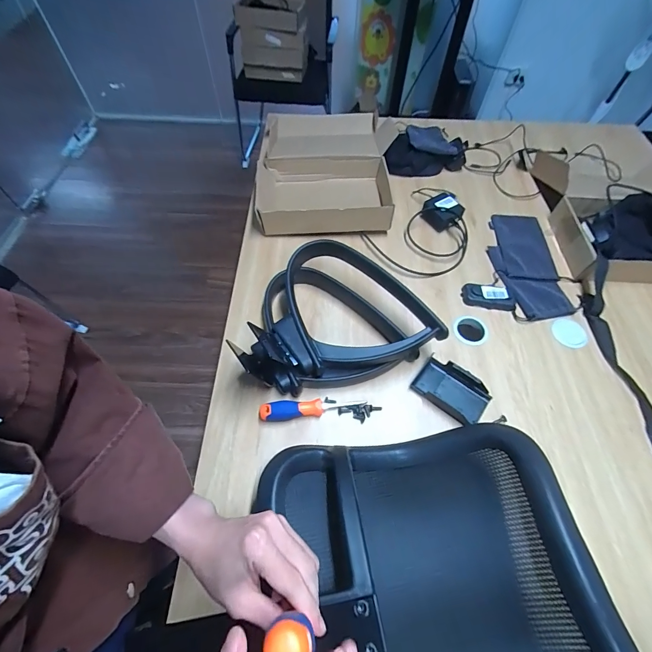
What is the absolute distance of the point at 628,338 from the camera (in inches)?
27.24

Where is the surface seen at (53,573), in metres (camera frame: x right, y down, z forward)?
(-0.248, 0.224, 0.309)

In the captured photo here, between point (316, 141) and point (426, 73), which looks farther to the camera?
point (426, 73)

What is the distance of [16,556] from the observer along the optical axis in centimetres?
21.6

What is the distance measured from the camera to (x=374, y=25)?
207.9 cm

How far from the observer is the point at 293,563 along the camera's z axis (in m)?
0.295

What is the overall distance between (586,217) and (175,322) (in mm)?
1608

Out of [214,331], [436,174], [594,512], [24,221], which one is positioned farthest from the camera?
[24,221]

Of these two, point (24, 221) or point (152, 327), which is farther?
point (24, 221)

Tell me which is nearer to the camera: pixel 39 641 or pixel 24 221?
pixel 39 641

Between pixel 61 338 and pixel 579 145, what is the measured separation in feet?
4.532

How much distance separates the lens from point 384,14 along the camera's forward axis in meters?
2.007

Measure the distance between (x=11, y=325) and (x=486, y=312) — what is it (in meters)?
0.749

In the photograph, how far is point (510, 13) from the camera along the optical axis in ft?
6.244

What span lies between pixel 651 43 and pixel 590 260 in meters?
1.833

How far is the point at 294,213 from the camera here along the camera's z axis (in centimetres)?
79.7

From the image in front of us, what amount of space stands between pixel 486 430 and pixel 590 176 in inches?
34.97

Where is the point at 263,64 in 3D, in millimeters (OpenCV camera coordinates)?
(-340, -1428, 1860)

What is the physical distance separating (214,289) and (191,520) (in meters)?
1.554

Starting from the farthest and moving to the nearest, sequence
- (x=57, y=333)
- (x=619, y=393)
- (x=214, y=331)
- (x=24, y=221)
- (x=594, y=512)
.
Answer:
1. (x=24, y=221)
2. (x=214, y=331)
3. (x=619, y=393)
4. (x=594, y=512)
5. (x=57, y=333)

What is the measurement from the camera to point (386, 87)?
95.45 inches

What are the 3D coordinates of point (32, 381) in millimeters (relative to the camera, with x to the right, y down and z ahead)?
(-220, 42, 256)

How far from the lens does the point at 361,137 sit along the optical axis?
1064mm
